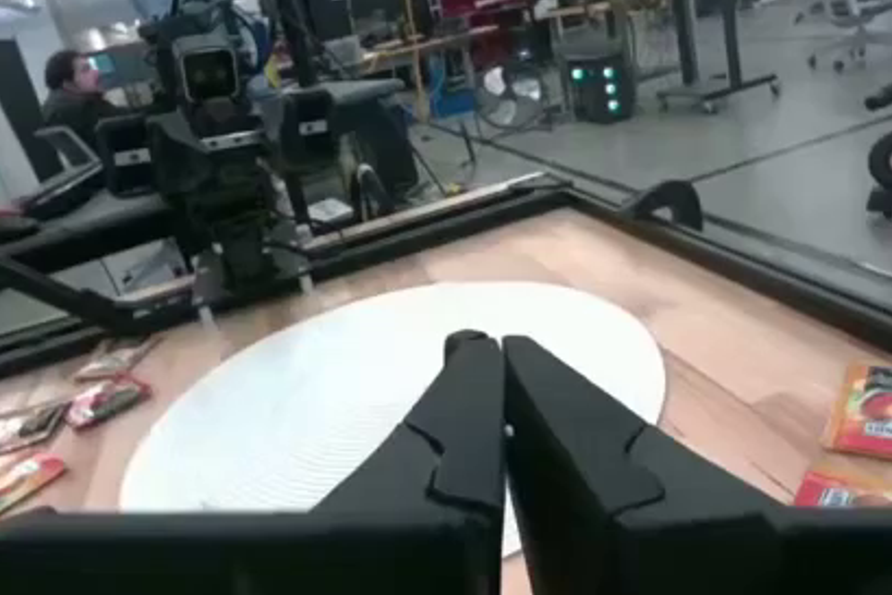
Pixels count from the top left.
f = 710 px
* **the white disc left-right relation to gripper:** left
* **fingertip advance needed to reach the white disc (inches):** 12.0
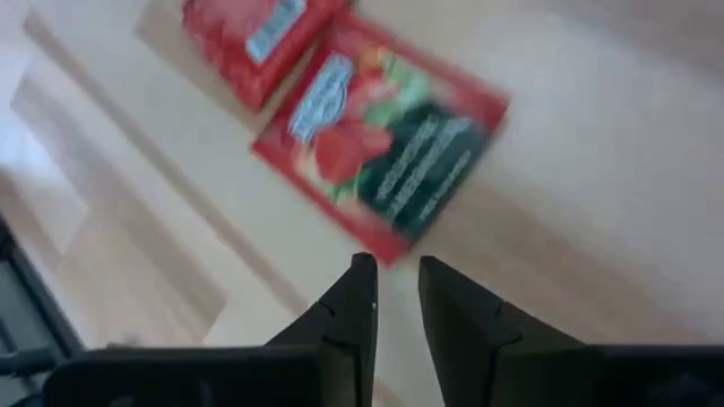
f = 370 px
* **fingertip advance needed to reach the red strawberry tea sachet seen at 376,136 (inches):** 1.3
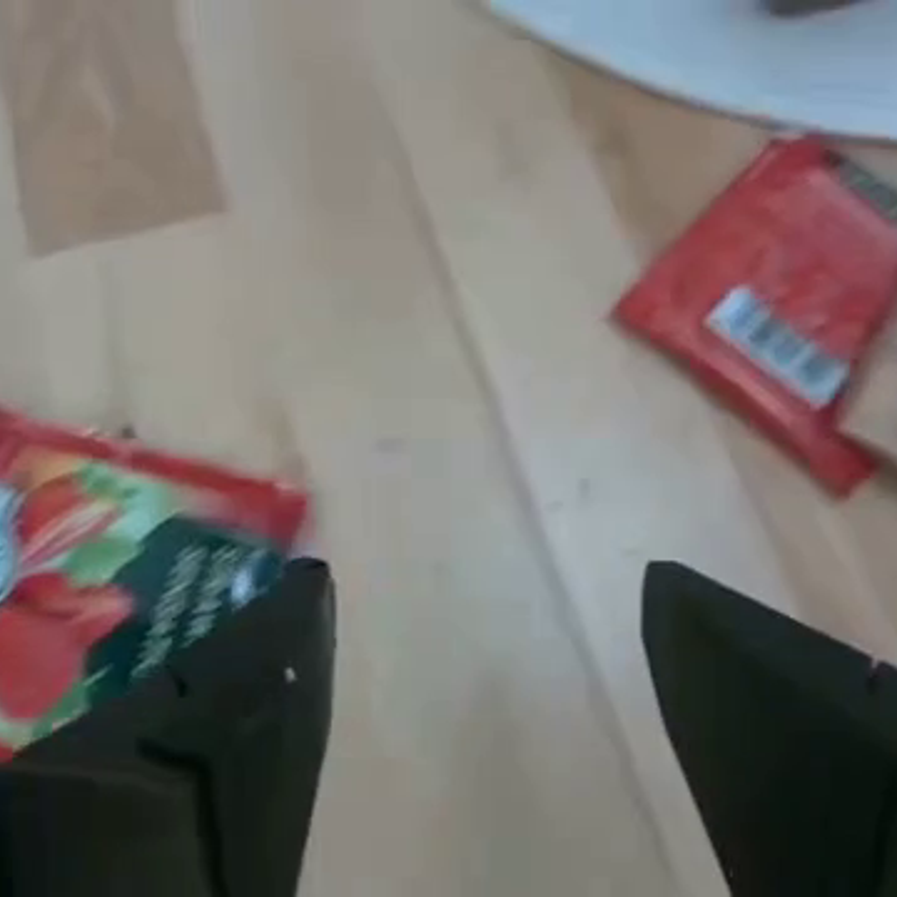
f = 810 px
* **fingertip advance needed to reach the red strawberry sachet seen at 80,549 (inches):** 1.8
